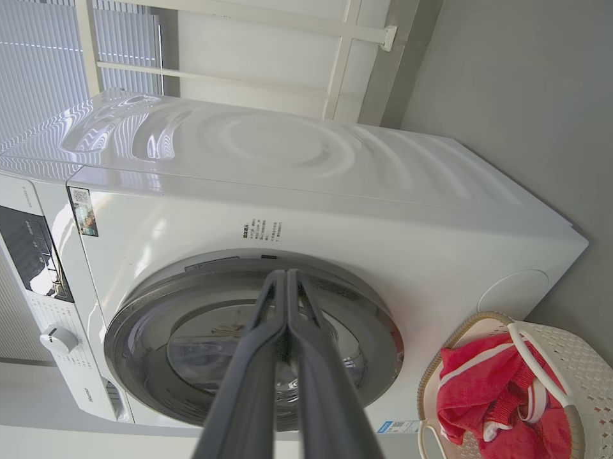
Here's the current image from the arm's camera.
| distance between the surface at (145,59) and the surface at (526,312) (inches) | 54.1 |
